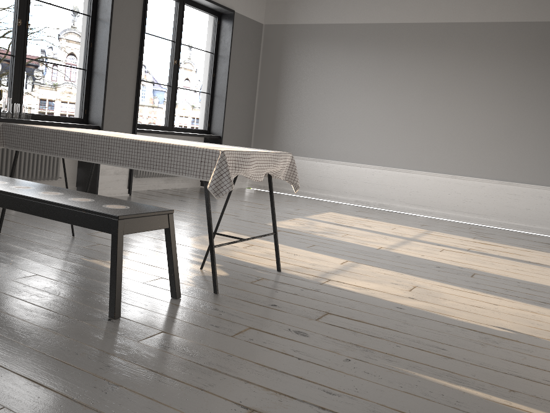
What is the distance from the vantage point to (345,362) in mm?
2288

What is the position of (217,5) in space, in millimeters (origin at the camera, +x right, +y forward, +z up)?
(-801, 7394, 2774)

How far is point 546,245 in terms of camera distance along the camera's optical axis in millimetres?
5968

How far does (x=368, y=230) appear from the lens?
18.8 feet

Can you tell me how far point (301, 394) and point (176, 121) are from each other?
53925 millimetres

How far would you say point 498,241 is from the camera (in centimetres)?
588

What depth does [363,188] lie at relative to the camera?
792 cm

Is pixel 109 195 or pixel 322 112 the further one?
pixel 322 112

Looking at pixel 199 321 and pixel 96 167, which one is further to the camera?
pixel 96 167

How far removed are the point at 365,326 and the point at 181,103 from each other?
176ft

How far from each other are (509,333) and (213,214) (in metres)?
3.46

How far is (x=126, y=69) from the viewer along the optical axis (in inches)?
244

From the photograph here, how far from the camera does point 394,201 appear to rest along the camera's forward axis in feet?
25.3

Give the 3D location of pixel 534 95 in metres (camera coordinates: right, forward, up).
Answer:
(3.25, 6.74, 1.39)

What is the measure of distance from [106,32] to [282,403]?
5.08m

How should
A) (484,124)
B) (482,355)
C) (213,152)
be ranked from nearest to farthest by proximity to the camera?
(482,355)
(213,152)
(484,124)

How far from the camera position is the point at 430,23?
23.9ft

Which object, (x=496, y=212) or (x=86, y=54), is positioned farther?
(x=496, y=212)

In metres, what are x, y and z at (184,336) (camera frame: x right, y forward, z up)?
(-0.39, 2.39, -0.55)

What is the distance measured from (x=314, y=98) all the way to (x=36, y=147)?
523 centimetres

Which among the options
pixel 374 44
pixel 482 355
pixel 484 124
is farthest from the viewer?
pixel 374 44

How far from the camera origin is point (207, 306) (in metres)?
2.81

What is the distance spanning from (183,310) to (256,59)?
21.2ft
